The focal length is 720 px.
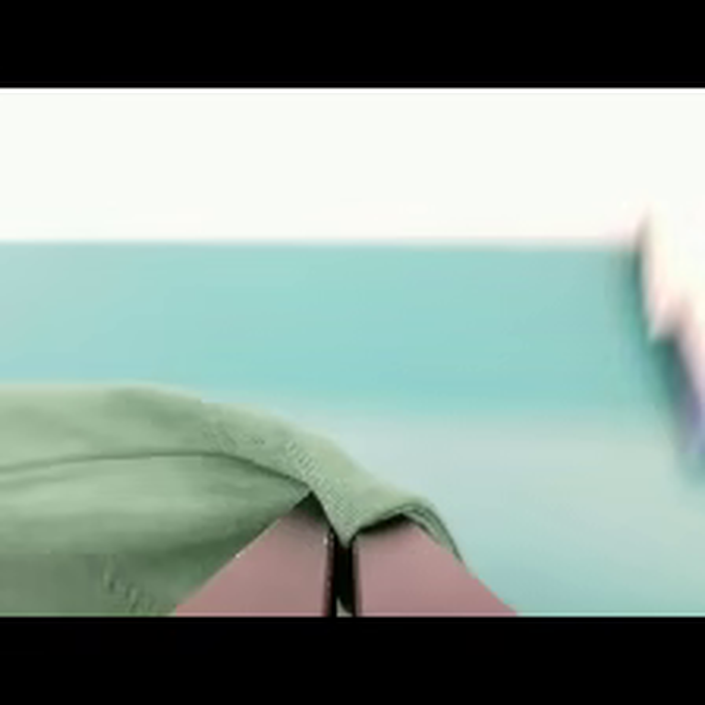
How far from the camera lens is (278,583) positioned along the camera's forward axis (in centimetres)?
11.3

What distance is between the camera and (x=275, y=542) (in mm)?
128

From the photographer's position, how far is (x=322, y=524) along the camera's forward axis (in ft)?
0.465

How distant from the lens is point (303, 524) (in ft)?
0.456
